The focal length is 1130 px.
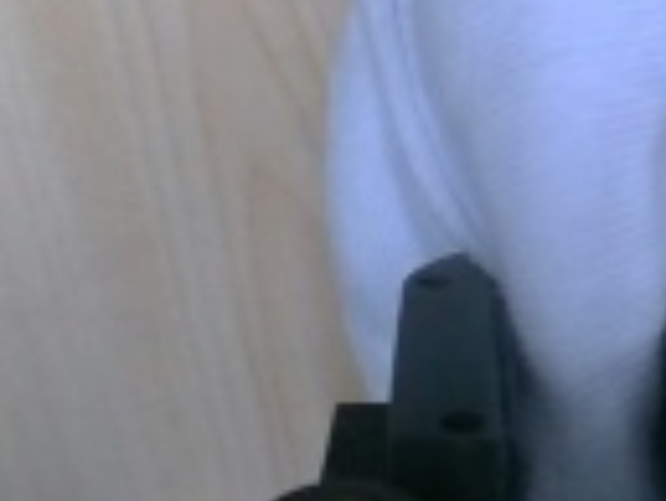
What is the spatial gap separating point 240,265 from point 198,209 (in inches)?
0.48

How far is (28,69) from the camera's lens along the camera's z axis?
0.20m

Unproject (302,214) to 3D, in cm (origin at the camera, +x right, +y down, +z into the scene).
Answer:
(-0.5, -0.6, 19.7)

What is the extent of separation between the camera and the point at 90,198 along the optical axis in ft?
0.67

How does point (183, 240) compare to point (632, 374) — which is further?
point (183, 240)

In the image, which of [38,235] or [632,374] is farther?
[38,235]

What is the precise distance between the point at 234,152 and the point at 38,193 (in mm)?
36

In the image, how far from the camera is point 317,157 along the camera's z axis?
0.20 m

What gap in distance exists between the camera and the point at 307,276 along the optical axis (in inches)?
7.76

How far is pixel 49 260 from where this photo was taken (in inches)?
8.07

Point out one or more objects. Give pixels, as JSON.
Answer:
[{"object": "white cloth", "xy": [642, 147]}]

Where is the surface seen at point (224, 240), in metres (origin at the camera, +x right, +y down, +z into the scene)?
(-0.018, -0.002, 0.199)

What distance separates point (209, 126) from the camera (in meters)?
0.20

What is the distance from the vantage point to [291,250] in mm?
198

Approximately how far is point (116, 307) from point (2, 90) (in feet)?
0.14

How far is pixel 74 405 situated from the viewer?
0.671 ft

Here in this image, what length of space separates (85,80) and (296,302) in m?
0.05
